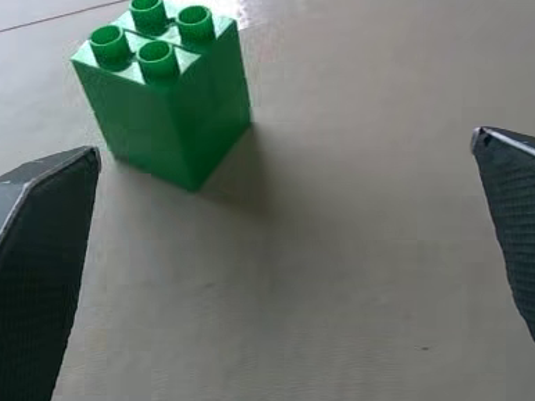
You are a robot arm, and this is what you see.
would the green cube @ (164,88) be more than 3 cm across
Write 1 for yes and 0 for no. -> 1
